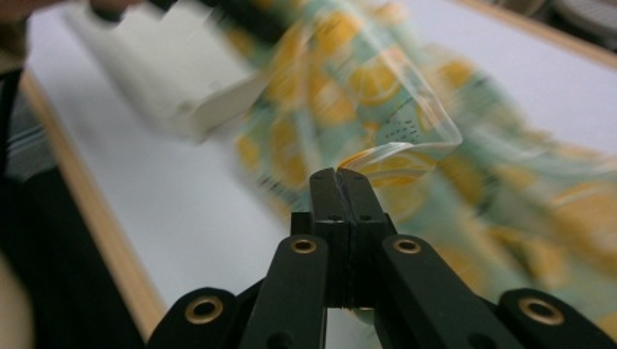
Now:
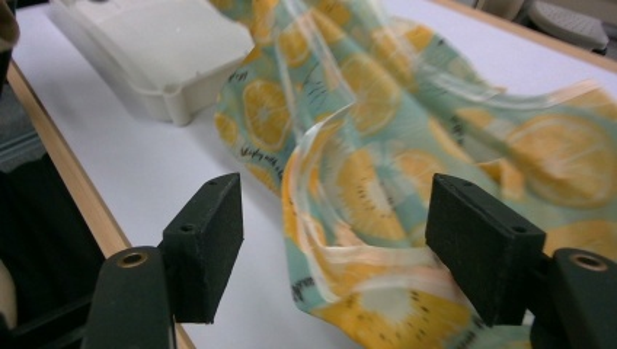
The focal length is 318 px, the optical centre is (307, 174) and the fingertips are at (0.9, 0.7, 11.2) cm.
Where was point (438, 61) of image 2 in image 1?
[478, 105]
